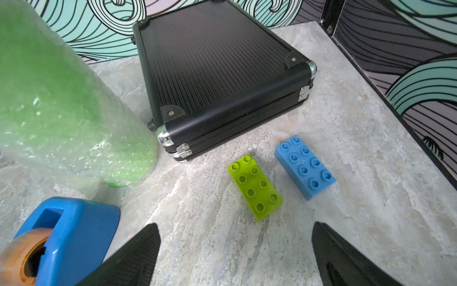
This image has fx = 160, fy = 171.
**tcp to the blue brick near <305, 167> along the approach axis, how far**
8.6 cm.

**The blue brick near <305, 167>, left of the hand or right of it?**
Right.

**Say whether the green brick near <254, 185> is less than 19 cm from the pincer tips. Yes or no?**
Yes.

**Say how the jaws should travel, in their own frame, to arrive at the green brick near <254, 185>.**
2.4 cm right, 3.2 cm down, 7.5 cm forward.

